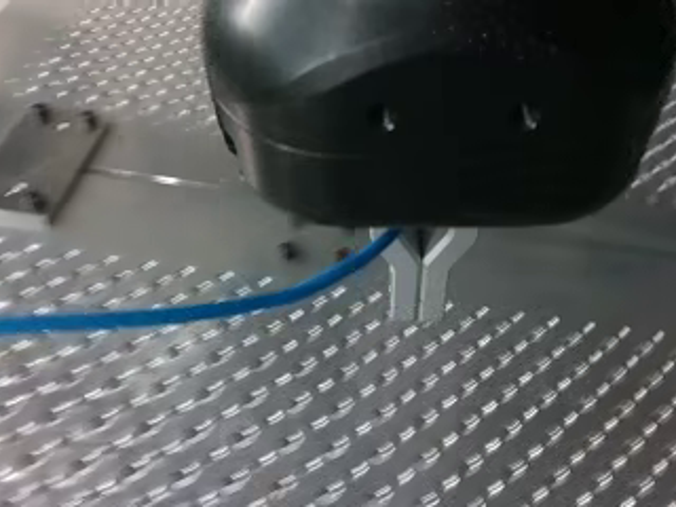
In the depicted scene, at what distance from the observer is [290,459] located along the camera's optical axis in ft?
0.90

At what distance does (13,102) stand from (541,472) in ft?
1.27

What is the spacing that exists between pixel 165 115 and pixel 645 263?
1.062 ft

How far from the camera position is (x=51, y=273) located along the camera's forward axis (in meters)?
0.33

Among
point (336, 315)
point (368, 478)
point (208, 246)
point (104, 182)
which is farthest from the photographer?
point (104, 182)

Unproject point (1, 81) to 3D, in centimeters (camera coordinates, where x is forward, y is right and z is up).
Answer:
(44.5, -22.4, 11.5)

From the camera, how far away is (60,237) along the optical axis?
0.35 metres

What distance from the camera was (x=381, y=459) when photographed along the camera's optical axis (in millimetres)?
277

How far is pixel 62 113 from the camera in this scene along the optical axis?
0.42 meters

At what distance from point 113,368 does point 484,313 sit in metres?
0.19

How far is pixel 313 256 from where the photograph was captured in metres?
0.36

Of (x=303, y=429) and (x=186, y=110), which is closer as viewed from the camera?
(x=303, y=429)

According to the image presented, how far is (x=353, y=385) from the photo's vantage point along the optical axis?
303 mm

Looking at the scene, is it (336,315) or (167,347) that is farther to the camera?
(336,315)

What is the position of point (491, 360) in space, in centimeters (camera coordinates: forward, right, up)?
(32.2, 7.8, -5.4)

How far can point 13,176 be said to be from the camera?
372mm

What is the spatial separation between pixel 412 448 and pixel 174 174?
22.2 centimetres

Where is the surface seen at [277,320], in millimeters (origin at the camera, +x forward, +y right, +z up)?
(326, -30, -34)

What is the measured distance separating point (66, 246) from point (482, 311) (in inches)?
8.81

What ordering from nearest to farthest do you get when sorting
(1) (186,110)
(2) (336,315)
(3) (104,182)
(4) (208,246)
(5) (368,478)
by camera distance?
(5) (368,478)
(2) (336,315)
(4) (208,246)
(3) (104,182)
(1) (186,110)

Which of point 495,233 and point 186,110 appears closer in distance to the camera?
point 495,233

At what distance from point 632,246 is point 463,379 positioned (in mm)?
165

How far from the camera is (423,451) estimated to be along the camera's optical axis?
28.1 cm
